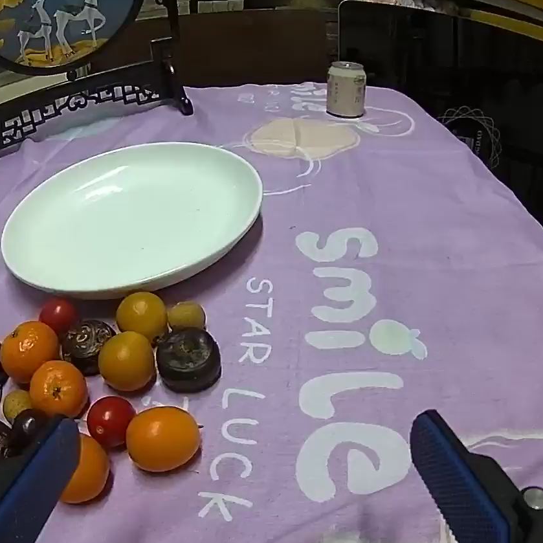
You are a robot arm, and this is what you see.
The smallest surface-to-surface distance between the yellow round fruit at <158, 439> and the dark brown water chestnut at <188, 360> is 30 mm.
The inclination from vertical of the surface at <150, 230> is 87°.
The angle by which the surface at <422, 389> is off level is 0°.
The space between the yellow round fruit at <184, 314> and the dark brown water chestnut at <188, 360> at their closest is 9 mm.
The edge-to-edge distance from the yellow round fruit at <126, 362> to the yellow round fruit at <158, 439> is 32 mm.
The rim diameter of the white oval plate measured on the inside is 246 mm.
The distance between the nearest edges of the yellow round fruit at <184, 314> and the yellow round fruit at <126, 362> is 25 mm.
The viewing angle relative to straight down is 49°.
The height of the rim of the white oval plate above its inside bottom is 28 mm.
